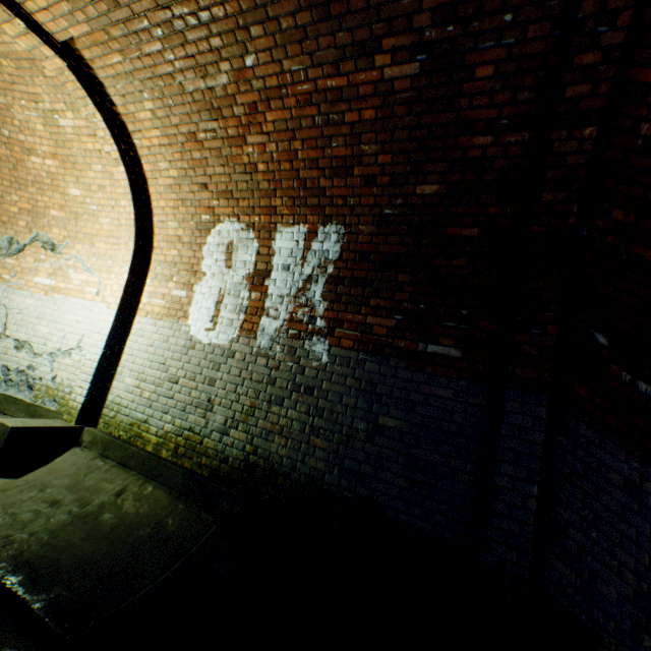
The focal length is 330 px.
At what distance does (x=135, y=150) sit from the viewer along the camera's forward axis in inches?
170

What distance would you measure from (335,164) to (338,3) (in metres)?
1.17

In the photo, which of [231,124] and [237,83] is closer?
[237,83]

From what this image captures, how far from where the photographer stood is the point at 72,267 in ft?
17.0

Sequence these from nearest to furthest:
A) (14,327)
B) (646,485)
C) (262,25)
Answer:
(646,485)
(262,25)
(14,327)

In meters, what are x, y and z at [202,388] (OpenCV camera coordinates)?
(-1.46, 0.74, 3.87)

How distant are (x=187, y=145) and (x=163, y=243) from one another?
4.49 ft

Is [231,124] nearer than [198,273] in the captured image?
Yes

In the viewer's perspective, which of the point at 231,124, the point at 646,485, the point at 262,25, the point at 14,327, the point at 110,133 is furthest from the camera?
the point at 14,327

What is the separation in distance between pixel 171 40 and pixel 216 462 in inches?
169

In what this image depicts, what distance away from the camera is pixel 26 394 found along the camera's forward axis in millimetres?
4828

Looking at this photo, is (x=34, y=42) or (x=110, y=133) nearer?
(x=34, y=42)

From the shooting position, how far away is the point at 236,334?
389cm

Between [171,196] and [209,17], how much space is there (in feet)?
6.85

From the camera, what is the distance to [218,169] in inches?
155

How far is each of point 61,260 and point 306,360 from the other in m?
4.64

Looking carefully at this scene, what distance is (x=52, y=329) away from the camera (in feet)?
16.5

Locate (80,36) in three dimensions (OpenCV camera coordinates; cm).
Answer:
(-258, -306, 344)

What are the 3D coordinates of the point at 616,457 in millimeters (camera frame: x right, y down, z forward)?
(2118, 957, 2365)

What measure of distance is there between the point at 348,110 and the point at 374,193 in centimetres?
77

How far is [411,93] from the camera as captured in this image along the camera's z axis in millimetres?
2754

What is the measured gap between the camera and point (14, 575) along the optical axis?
2.30 metres

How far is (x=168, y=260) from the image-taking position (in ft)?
15.0
